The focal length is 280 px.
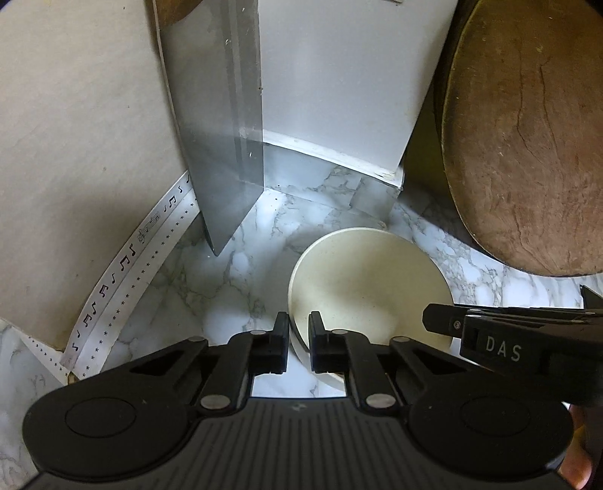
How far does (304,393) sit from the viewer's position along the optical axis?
18.4cm

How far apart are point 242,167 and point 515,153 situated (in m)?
0.221

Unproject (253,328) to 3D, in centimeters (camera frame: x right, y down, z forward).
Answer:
(-3.4, 5.9, 20.7)

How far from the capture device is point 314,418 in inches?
2.11

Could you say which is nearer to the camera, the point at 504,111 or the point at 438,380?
the point at 438,380

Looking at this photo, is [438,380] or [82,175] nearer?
[438,380]

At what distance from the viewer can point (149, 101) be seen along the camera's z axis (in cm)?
12.2

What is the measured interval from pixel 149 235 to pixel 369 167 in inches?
7.30

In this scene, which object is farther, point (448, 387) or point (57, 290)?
point (57, 290)

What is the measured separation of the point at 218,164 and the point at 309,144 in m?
0.091

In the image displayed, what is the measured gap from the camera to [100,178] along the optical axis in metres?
0.113

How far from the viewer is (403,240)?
0.623 feet

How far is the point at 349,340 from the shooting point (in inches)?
3.88

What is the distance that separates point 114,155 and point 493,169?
25.6cm

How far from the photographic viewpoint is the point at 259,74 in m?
0.185

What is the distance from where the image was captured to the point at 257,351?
0.333 ft

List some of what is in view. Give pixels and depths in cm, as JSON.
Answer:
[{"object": "cleaver", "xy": [219, 124], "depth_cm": 17.2}]

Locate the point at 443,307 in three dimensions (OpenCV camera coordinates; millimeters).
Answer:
(85, 33, 148)
